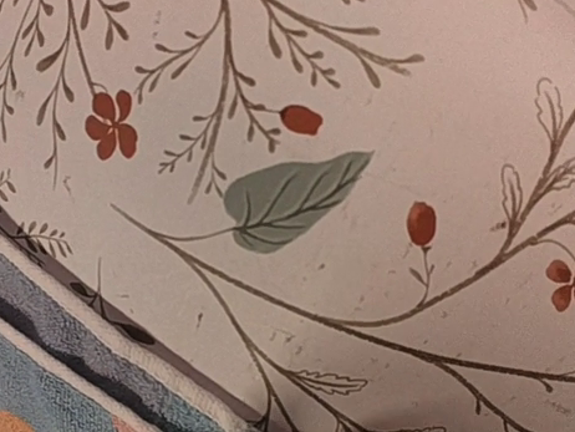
(1) Measure how far the point at (259, 372) and the point at (86, 71) are from each other. (in m)
Solution: about 0.088 m
(2) Depth of the point at (269, 310) from the viewer, in m?
Solution: about 0.090 m
(3) Tell me the distance between the point at (184, 145) and the point at (517, 238). (in m)
Solution: about 0.071 m
(4) Distance of the point at (184, 145) from the lens, in m?
Solution: about 0.092 m
(5) What's the depth to the point at (517, 238), in m?
Solution: about 0.071 m
